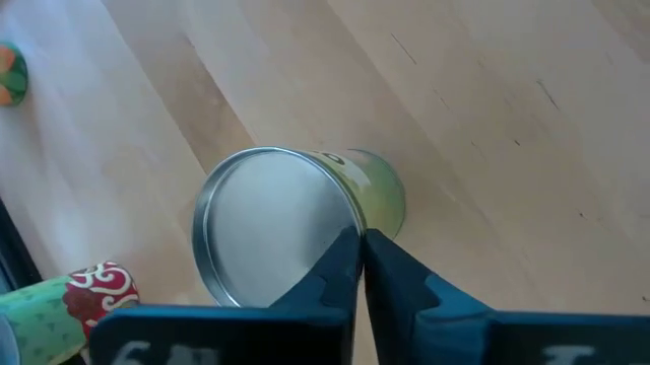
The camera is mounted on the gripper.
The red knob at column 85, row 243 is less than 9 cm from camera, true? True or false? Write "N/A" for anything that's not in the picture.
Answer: N/A
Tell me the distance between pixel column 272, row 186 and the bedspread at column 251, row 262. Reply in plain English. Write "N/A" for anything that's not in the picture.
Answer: N/A
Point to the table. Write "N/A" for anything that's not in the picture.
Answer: column 488, row 122
